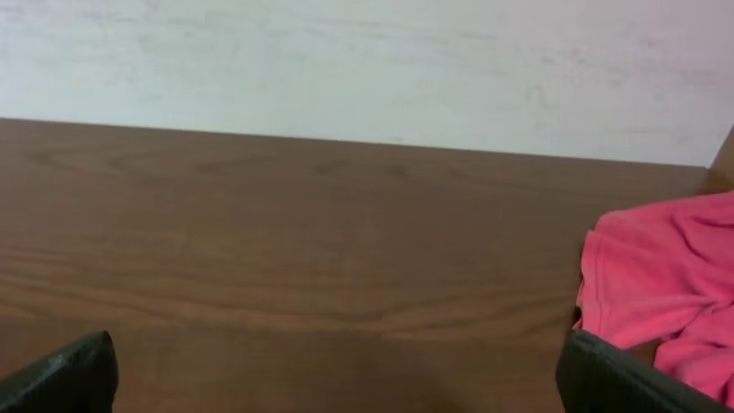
Relative to the camera, is the spot at (3, 140) nearer than the spot at (220, 406)?
[a] Yes
[b] No
Answer: [b] No
Relative to the camera, is the spot at (229, 269) nearer than the spot at (647, 82)?
[a] Yes
[b] No
Answer: [a] Yes
Relative to the camera, is the spot at (708, 388) nearer than the spot at (159, 143)?
[a] Yes
[b] No
Answer: [a] Yes
Camera distance of the spot at (540, 79)?
[a] 590 mm
[b] 2784 mm
[c] 1281 mm
Answer: [a] 590 mm
What's the length of the vector from the spot at (220, 406) to the spot at (708, 388)?
[a] 309 mm
[b] 845 mm
[c] 511 mm
[d] 1397 mm
Answer: [a] 309 mm
Could you work out the distance between the spot at (647, 82) and the spot at (3, 140)?
[a] 458 mm
[b] 811 mm
[c] 259 mm
Answer: [b] 811 mm
